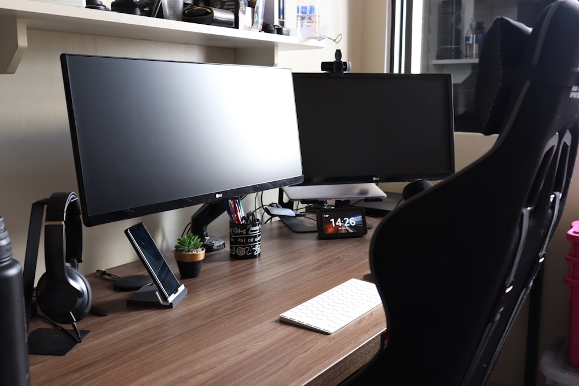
measured distance the over-ear headphone at (59, 251) to the phone dock stand at (156, 298) ... 30 cm.
direct distance the white keyboard at (335, 307)–the chair headrest at (495, 71) ... 63 cm.
the surface at (556, 83) z-depth ... 125 cm.
the surface at (545, 89)–the pen holder cup at (245, 240) distance ... 95 cm.
estimated depth of the white keyboard at (335, 307) ... 173 cm.
camera depth of the chair headrest at (495, 71) ... 129 cm.
the pen holder cup at (245, 240) z-depth ... 203 cm.
point-to-point distance the surface at (330, 149)–the surface at (556, 83) ... 112 cm.
